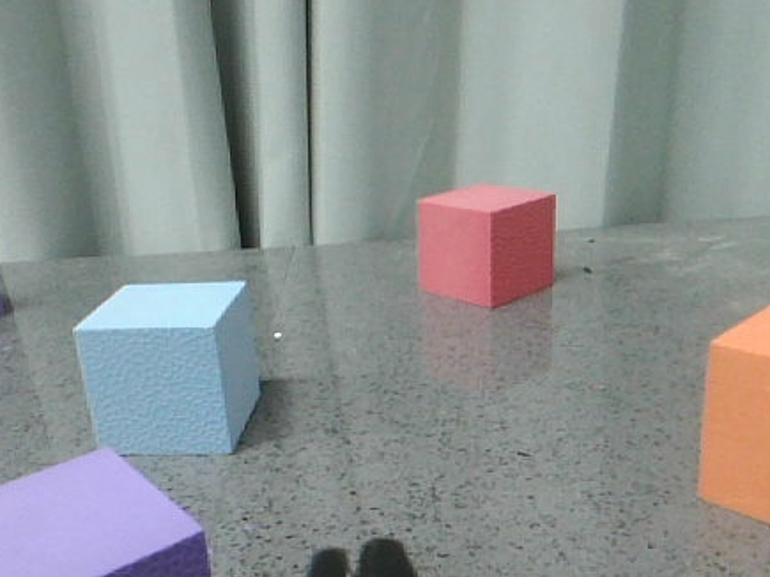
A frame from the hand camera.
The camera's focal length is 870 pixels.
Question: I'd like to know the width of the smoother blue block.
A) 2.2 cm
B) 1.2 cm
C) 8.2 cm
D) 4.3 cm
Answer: C)

